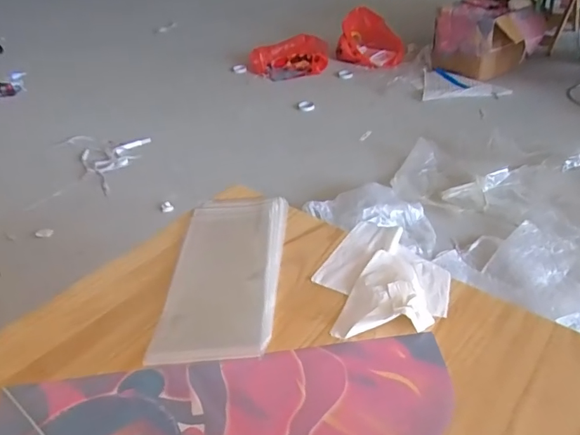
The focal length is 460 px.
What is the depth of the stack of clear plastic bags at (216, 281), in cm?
69.0
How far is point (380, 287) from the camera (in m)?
0.65
